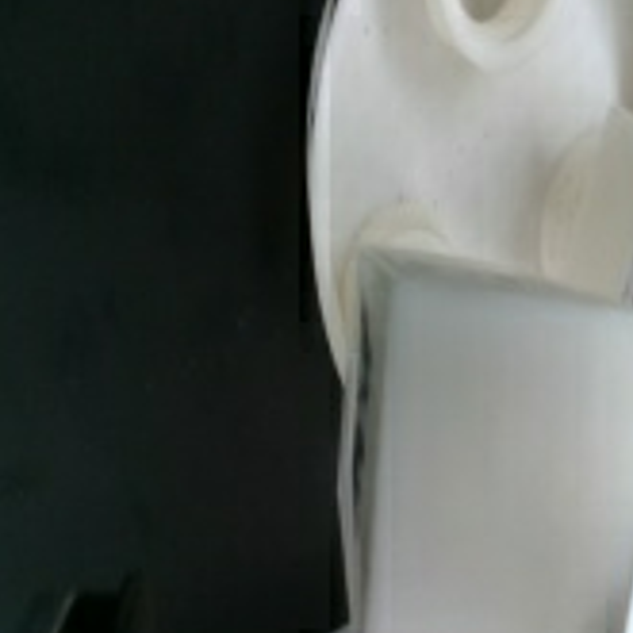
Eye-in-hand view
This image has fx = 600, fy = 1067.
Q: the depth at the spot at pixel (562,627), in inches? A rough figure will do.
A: Looks like 3 inches.
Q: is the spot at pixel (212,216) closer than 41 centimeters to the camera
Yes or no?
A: Yes
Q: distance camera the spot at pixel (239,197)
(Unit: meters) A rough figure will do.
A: The camera is 0.17 meters from the spot at pixel (239,197).
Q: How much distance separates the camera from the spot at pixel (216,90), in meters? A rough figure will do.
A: About 0.16 meters from the camera.
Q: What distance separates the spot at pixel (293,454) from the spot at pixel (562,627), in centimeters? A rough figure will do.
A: Close to 12 centimeters.
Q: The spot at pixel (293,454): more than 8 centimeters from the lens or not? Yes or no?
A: Yes
